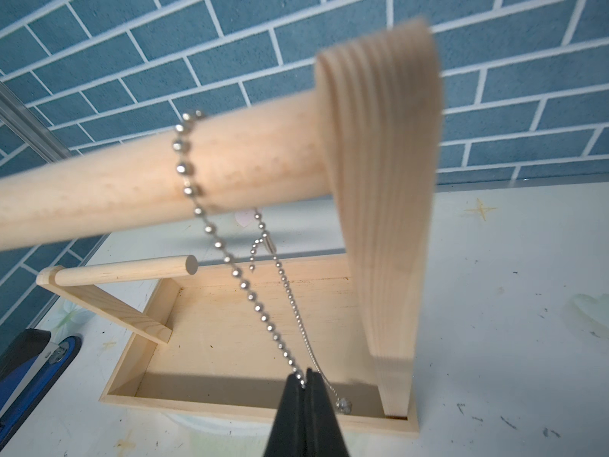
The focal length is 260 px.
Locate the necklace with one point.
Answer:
(236,272)

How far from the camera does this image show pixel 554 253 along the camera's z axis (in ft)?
0.888

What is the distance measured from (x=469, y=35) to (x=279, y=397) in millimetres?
382

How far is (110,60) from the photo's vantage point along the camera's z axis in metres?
0.361

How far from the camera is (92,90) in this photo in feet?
1.322

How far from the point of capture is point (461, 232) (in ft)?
1.027

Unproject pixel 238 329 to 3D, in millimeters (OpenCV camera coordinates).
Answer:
(-79, 114, 303)

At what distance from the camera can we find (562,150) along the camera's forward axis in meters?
0.323

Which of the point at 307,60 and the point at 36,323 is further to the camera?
the point at 36,323

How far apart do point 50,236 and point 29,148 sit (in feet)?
2.042

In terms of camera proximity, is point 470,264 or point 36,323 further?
point 36,323

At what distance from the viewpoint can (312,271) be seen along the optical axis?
31.2cm

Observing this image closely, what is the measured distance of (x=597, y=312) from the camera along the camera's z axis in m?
0.228

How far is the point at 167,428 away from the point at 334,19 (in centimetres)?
43.4

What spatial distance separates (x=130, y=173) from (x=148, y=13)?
37.5cm

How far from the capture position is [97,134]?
46.7 centimetres

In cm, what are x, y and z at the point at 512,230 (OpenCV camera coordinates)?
(23.7, 0.3, 29.8)

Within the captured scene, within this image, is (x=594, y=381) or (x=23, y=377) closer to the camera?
(x=594, y=381)
